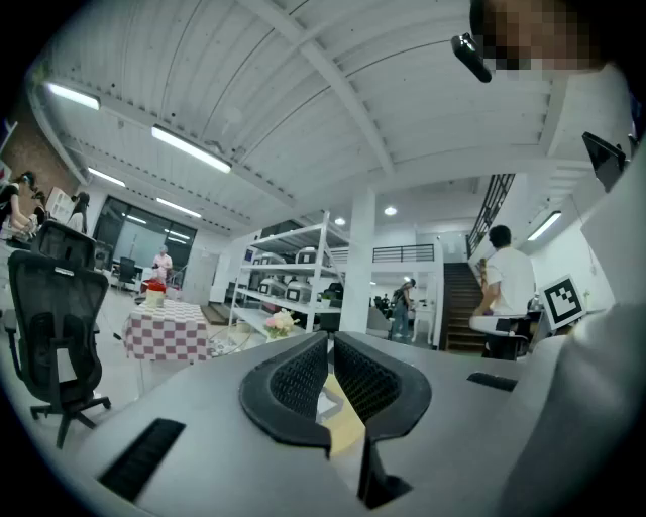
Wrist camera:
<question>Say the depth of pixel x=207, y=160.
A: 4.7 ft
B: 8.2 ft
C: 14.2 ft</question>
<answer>A</answer>
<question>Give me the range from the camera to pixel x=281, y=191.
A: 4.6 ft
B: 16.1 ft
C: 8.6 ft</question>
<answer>C</answer>
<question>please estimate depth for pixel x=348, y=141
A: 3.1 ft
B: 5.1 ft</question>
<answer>B</answer>
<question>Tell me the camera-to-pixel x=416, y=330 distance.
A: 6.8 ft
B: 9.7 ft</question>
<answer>B</answer>
